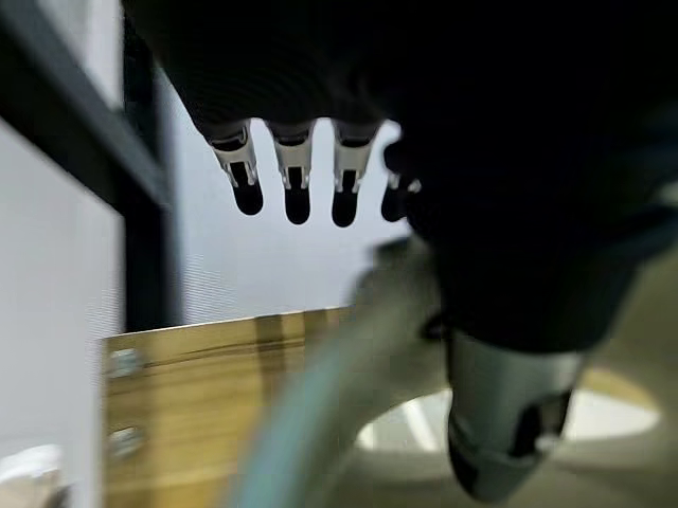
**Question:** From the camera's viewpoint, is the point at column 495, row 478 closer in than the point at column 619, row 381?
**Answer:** yep

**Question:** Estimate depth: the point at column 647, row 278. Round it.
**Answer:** 0.16 meters

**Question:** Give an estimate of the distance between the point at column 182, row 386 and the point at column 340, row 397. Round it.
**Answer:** 0.09 meters

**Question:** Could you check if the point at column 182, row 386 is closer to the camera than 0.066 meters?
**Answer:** nope

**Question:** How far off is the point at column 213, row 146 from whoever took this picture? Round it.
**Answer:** 0.12 meters

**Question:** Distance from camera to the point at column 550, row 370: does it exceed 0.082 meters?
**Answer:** nope

